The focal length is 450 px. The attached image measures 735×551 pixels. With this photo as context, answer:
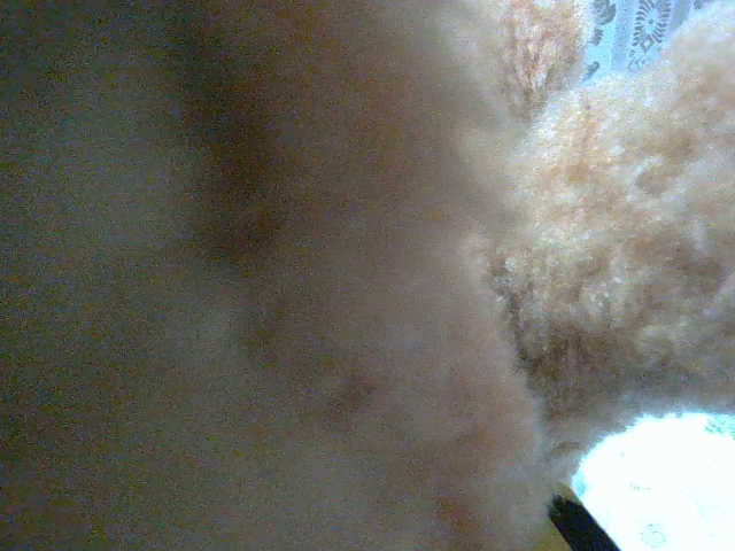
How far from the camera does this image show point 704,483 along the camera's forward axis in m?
0.331

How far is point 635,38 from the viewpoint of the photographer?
506 mm

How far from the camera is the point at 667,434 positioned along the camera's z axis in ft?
1.175

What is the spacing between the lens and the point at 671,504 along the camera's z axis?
0.328m

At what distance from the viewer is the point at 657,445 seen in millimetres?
355
